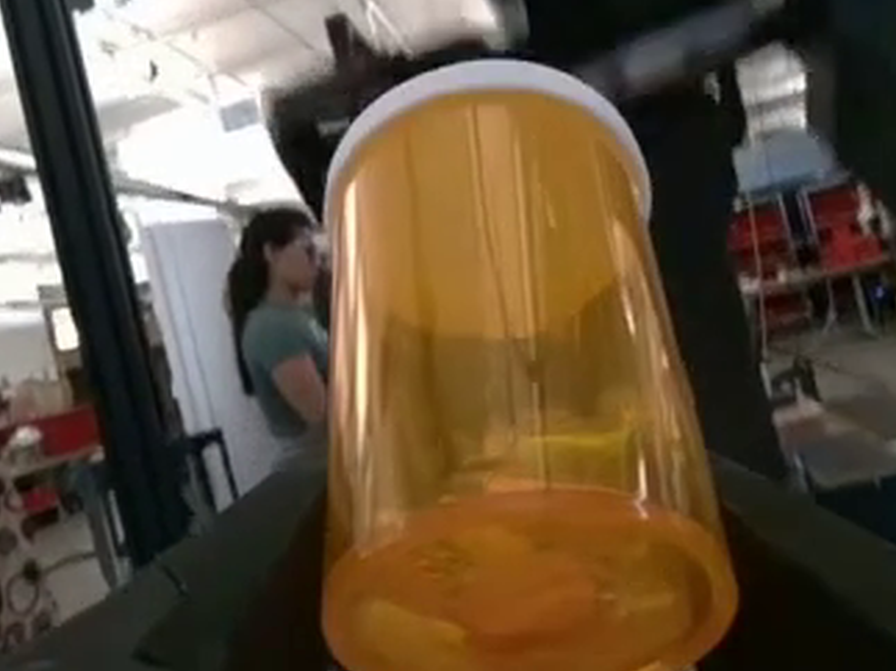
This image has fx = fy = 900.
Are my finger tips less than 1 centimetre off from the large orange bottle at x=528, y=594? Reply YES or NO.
NO
